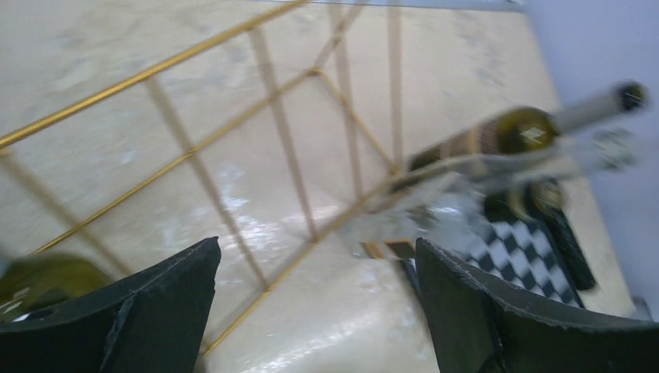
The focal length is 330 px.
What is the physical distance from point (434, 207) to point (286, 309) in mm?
229

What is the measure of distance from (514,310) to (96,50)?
0.478m

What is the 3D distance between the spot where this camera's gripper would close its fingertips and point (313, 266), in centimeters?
29.9

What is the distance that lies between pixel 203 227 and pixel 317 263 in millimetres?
149

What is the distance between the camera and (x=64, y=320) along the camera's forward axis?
0.064 metres

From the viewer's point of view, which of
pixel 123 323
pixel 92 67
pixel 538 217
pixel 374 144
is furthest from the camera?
pixel 374 144

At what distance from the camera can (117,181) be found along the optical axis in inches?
14.29

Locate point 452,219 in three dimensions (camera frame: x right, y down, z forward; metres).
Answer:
(0.102, 0.026, 0.288)

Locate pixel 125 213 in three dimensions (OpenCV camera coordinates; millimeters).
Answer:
(-228, 26, 360)

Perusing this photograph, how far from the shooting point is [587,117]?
318 millimetres

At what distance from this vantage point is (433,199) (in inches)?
11.78

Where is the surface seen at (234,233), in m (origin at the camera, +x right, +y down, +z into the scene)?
(-0.122, 0.053, 0.404)

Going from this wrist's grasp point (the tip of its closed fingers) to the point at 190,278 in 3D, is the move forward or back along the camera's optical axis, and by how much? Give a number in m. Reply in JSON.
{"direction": "back", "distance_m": 0.032}

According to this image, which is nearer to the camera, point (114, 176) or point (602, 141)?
point (602, 141)

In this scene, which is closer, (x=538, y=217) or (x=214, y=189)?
(x=538, y=217)

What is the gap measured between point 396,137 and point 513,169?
24.1 centimetres

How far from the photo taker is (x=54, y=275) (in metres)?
0.189

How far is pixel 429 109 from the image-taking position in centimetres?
58.1

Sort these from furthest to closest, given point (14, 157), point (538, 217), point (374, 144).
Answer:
point (374, 144), point (14, 157), point (538, 217)

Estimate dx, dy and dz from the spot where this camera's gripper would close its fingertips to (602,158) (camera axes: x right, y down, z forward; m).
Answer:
(0.213, -0.048, 0.104)

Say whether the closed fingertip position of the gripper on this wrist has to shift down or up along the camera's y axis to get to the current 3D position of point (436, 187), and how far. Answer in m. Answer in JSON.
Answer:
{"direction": "up", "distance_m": 0.026}

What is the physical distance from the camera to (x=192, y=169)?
39.8 cm

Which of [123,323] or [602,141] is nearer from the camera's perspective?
[123,323]

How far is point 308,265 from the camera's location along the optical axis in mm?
435

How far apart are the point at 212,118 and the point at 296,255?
204 mm

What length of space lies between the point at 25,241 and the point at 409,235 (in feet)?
1.229

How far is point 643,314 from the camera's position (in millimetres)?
714
